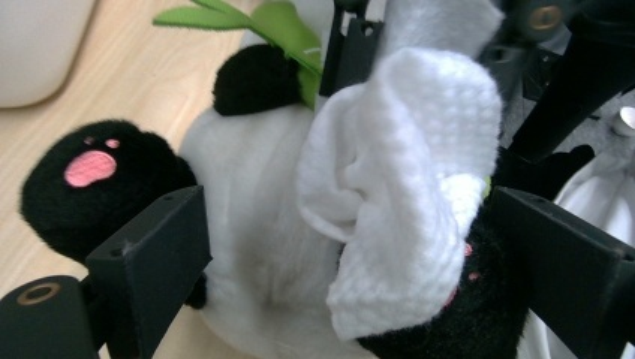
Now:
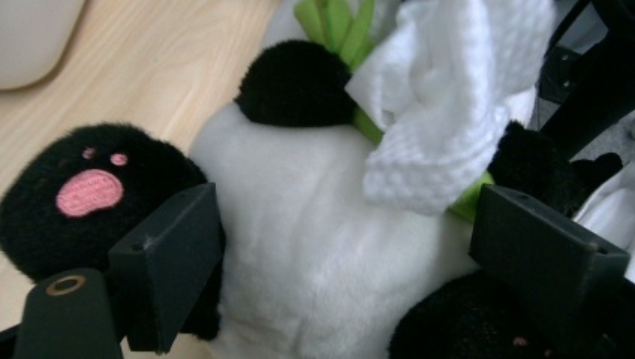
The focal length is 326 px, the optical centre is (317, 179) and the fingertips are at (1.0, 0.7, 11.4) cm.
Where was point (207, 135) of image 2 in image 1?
[191, 133]
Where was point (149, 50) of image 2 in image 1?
[147, 65]
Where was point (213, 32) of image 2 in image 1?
[206, 47]
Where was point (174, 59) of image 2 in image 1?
[171, 73]
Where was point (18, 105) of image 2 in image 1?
[28, 121]
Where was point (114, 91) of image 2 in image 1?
[117, 105]
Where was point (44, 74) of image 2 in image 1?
[50, 92]
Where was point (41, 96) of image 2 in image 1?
[48, 112]
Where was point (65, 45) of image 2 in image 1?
[69, 65]
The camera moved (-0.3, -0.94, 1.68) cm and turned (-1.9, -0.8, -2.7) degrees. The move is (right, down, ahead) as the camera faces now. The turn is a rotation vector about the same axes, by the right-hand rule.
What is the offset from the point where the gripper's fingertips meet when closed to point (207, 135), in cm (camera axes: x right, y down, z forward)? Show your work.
In image 1: (191, 133)
Lens distortion: small
With the camera's turn undone = (191, 133) rotated by (1.9, 0.8, 2.7) degrees = (198, 116)
Parallax in y = 116 - 135 = -19 px
Pixels from centre = 116 - 179 = -63 px
Depth = (focal length × move down - pixels from centre × move ahead) / parallax = (326 × (-0.94) - (-63) × 1.68) / (-19) = (-306.44 - (-105.84)) / (-19) = -200.6 / (-19) = 10.6 cm
Right of the camera = (x - centre x) × depth / focal length = (207 - 317) × 10.6 / 326 = -3.6 cm
Down from the camera = (y - centre y) × depth / focal length = (135 - 179) × 10.6 / 326 = -1.4 cm
From the fingertips = (right, down, depth) - fingertips = (-3.6, -1.4, 10.6) - (1.0, 0.7, 11.4) = (-4.6, -2.1, -0.8) cm
Would the fingertips close on that exact spot? no
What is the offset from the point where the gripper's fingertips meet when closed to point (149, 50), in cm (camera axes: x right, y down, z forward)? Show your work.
In image 1: (147, 65)
Lens distortion: small
With the camera's turn undone = (147, 65) rotated by (1.9, 0.8, 2.7) degrees = (156, 46)
Parallax in x = 156 - 149 = 7 px, too small to triangulate
Depth by eye ≈ 23.0 cm
Right of the camera ≈ -12.0 cm
Down from the camera ≈ -9.3 cm
From the fingertips = (right, down, depth) - fingertips = (-12.0, -9.3, 23.0) - (1.0, 0.7, 11.4) = (-13.0, -10.0, 11.6) cm
Would the fingertips close on that exact spot? no
